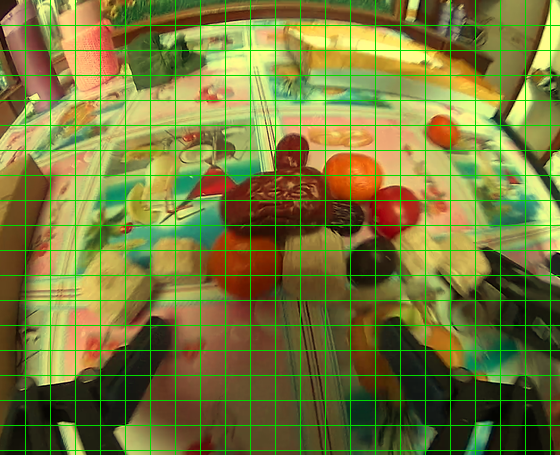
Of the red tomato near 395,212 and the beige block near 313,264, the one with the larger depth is the red tomato.
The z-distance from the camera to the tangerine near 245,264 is 4.2 inches.
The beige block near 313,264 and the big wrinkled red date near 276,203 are 1.2 inches apart.
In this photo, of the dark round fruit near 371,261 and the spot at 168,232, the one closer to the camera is the dark round fruit near 371,261.
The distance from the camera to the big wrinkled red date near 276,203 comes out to 3.7 inches.
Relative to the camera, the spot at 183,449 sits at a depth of 3.1 inches.
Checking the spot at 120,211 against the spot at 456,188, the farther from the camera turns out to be the spot at 456,188.
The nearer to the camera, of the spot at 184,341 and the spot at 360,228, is the spot at 184,341.
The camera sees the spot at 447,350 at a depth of 4.2 inches.
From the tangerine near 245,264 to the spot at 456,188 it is 6.9 inches.
